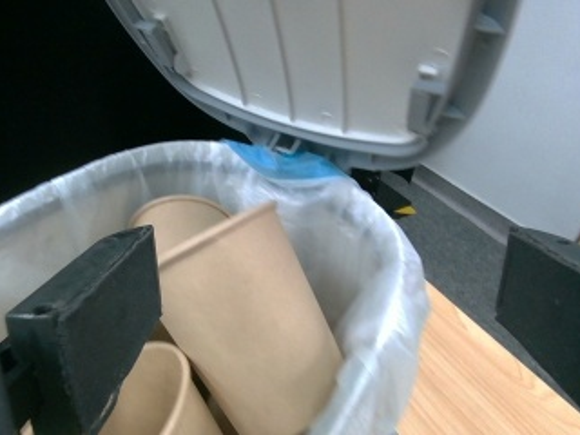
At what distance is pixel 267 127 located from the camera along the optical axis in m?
0.240

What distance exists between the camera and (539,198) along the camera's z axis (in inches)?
53.37

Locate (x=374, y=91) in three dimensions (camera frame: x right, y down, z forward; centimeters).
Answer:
(3.9, -5.8, 18.0)

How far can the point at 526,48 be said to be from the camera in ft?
4.059

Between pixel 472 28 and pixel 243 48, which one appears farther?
pixel 243 48

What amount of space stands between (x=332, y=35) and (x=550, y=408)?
40.4 cm

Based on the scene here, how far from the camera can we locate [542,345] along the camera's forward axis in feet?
0.266

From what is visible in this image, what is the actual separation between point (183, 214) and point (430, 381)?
30.4 centimetres

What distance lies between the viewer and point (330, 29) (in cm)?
16.4

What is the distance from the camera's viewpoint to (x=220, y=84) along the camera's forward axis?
23.3 centimetres

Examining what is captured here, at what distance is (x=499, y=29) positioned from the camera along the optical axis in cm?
12.3

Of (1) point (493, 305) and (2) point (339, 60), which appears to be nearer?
(2) point (339, 60)

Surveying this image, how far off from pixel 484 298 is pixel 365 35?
130.0 cm

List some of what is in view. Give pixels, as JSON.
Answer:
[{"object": "clear bag", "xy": [383, 263]}]

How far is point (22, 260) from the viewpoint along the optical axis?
20.3 cm

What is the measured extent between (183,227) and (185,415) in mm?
120

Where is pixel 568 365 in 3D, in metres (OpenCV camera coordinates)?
(0.054, 0.028, 0.075)

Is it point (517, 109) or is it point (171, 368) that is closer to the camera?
point (171, 368)
